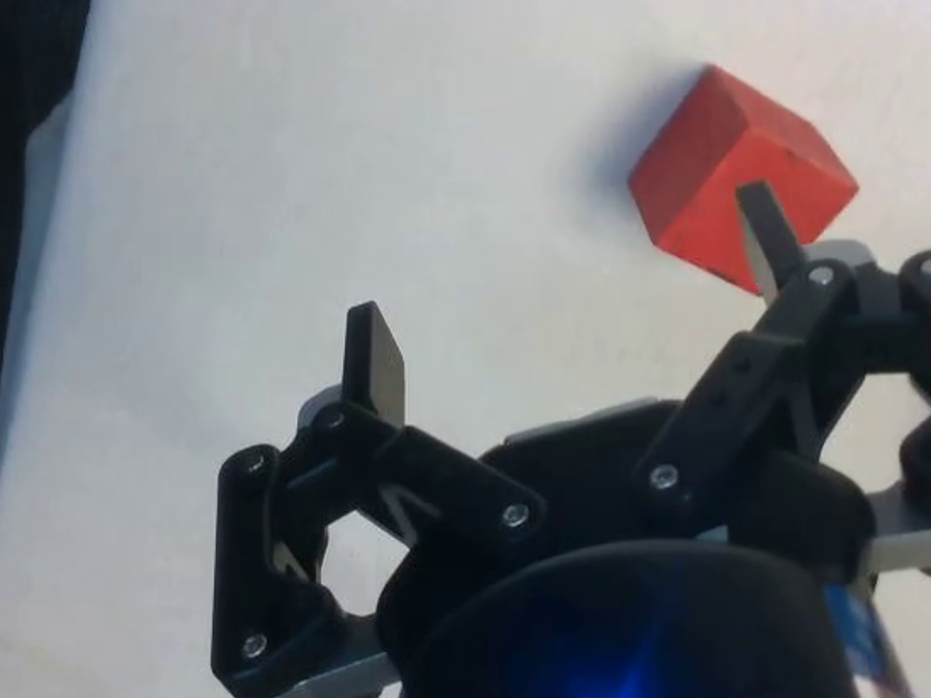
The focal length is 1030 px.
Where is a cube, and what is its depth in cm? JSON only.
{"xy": [729, 157], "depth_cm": 33.1}
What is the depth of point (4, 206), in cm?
112.1
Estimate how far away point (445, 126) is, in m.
0.37
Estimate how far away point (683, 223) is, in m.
0.34
